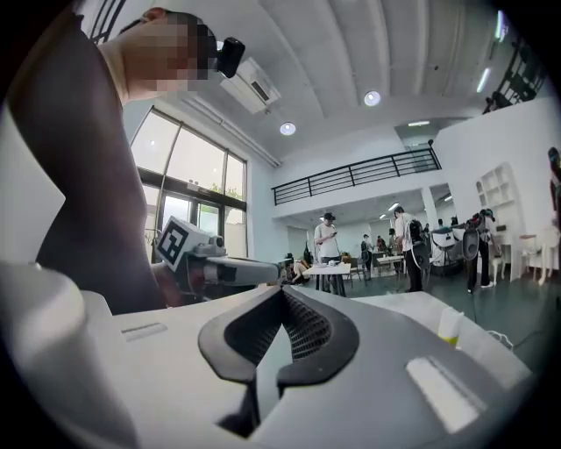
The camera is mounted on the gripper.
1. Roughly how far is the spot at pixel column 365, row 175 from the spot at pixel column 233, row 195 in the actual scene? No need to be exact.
Estimated: 4.2 m.
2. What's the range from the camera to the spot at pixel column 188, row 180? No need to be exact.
Depth: 2.7 m.
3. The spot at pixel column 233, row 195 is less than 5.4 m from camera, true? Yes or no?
Yes
